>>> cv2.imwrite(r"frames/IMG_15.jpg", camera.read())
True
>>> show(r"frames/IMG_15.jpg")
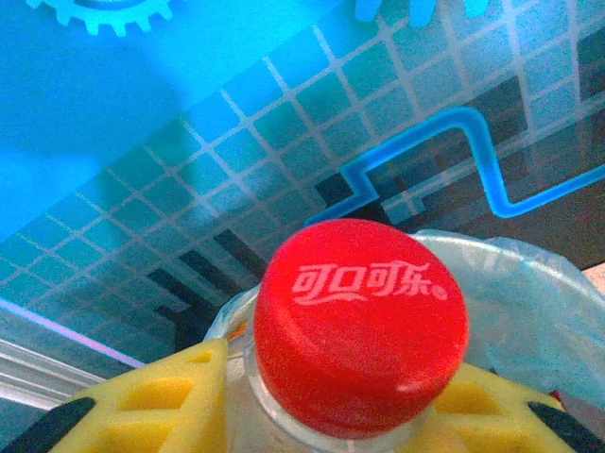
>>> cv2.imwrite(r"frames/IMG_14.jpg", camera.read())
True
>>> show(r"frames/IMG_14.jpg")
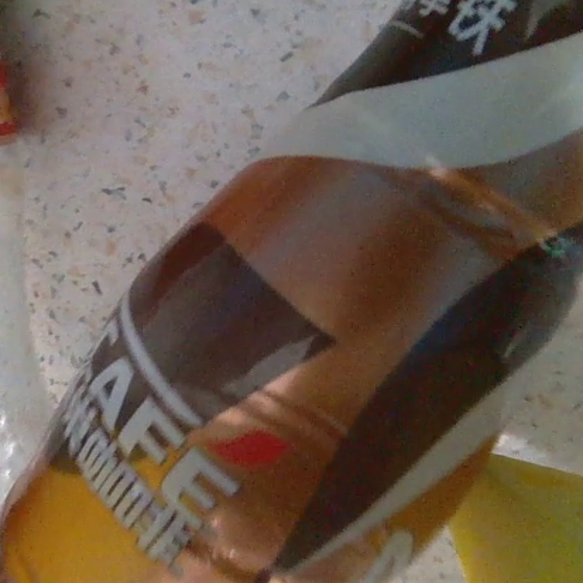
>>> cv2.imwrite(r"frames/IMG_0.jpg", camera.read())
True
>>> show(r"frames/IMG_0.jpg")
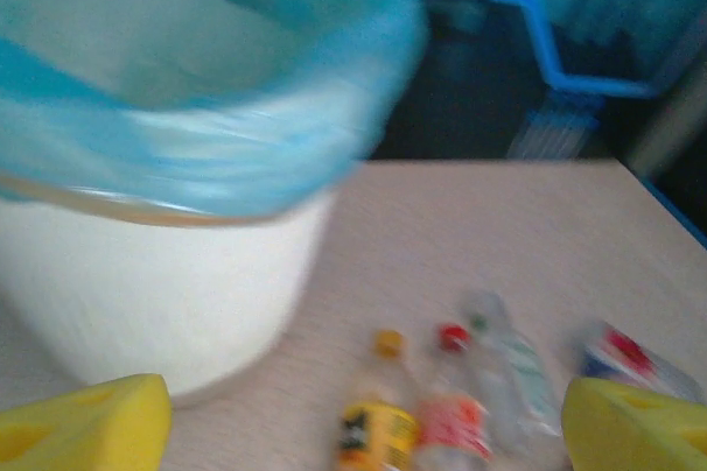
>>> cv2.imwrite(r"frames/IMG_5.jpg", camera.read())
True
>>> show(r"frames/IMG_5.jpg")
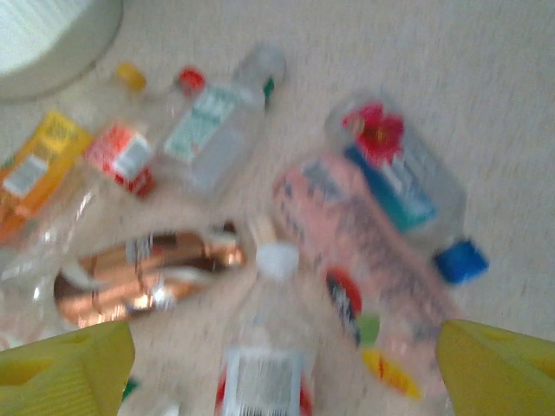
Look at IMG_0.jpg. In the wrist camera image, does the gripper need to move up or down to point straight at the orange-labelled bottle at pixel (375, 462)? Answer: down
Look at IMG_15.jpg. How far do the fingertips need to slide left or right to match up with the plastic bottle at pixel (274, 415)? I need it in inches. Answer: left 0.2
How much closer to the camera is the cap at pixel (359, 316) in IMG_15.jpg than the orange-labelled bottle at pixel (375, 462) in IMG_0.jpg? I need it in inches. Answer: 10.8
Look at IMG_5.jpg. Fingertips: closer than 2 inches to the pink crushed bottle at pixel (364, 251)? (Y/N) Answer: N
